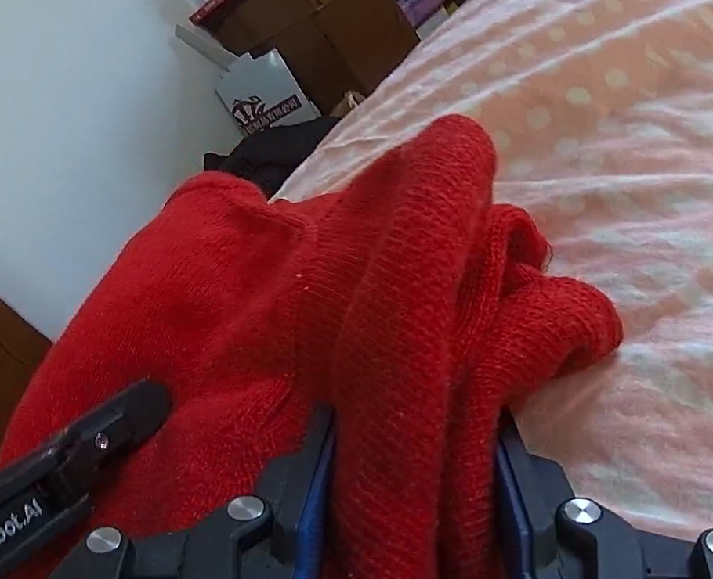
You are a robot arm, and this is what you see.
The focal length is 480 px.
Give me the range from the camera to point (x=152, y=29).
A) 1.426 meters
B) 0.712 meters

A

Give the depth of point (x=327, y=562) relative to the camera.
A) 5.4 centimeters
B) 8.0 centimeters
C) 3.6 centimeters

B

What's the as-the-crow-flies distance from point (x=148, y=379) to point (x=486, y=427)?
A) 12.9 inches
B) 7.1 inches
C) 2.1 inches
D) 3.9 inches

D

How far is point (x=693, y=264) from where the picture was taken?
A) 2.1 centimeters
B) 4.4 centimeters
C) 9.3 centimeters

C

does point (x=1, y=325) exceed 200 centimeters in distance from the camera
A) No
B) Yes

A

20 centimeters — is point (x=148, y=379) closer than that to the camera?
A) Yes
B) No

A

